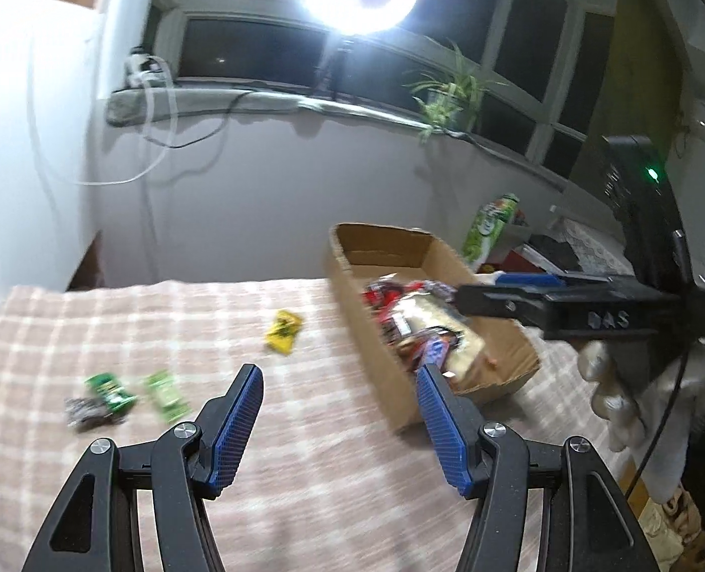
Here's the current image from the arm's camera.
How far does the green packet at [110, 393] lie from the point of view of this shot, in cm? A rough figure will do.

about 18 cm

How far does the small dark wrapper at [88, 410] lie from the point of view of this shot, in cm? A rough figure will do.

about 16 cm

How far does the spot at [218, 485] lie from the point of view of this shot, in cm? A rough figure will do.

about 6 cm

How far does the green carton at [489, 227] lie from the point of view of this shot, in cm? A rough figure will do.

about 91 cm

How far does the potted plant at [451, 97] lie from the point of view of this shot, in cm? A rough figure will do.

about 63 cm

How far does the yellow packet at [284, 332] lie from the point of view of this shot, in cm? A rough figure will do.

about 29 cm

